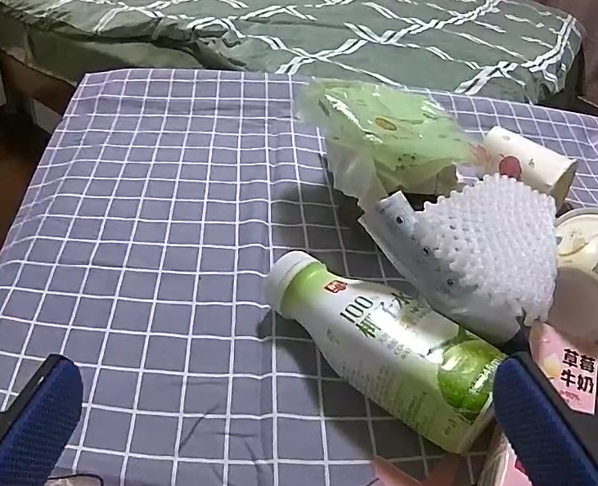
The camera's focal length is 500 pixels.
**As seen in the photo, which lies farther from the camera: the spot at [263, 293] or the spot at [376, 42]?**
The spot at [376, 42]

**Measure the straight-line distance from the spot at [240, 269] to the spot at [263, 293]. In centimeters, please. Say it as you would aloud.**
Three centimetres

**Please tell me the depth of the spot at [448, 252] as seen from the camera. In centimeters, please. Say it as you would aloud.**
Twenty-five centimetres

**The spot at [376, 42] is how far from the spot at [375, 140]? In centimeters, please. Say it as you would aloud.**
One hundred two centimetres

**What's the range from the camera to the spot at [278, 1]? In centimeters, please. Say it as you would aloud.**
One hundred forty-nine centimetres

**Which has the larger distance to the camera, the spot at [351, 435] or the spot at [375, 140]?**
The spot at [375, 140]

